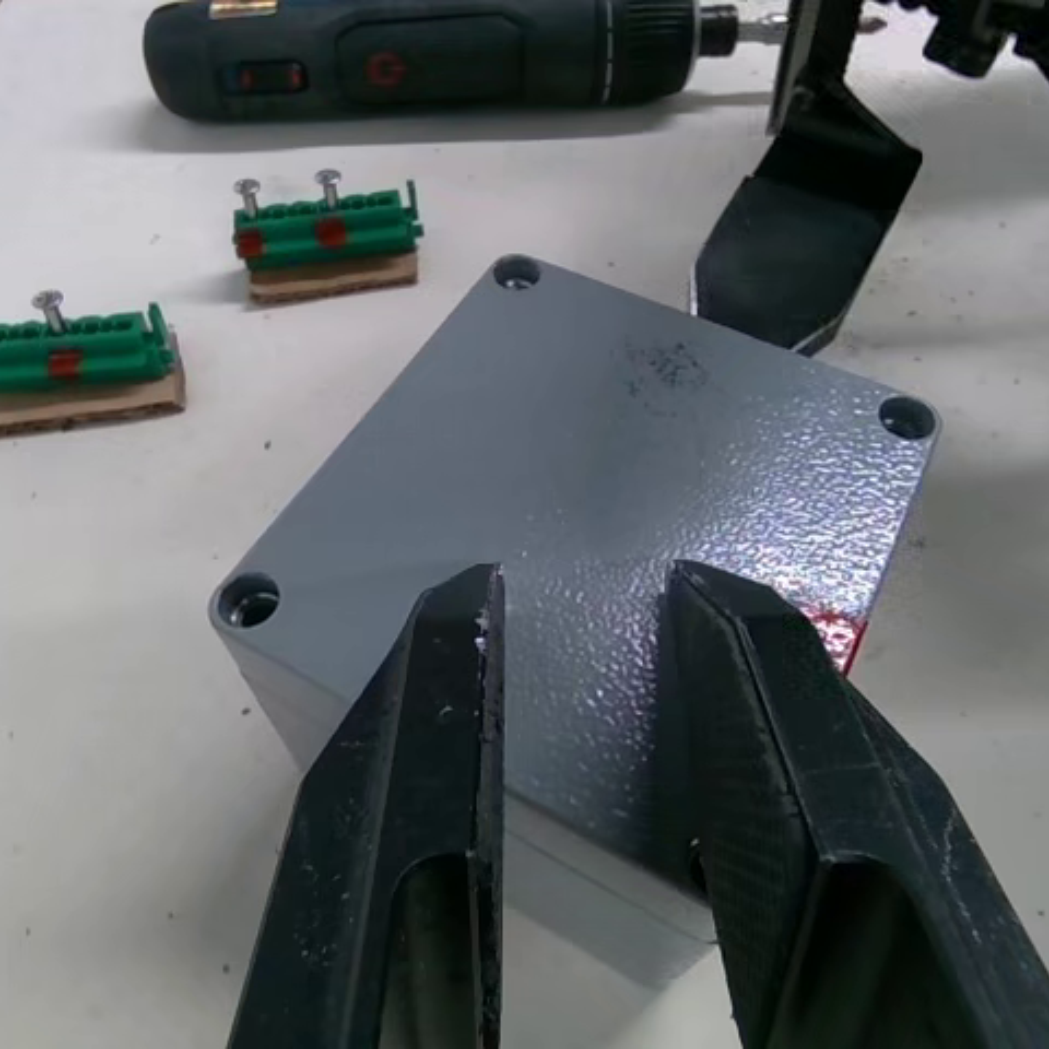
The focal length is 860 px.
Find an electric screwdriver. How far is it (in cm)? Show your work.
Pixel: (228, 60)
Edges: (147, 60), (693, 60)
Apparent span = 693 - 147 = 546 px
Physical span ~ 16.7 cm
Depth = focal length * physical span / apparent span = 860 * 16.7 / 546 = 26.3 cm
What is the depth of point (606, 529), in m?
0.112
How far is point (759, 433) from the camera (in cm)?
12.2
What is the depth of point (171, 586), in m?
0.170
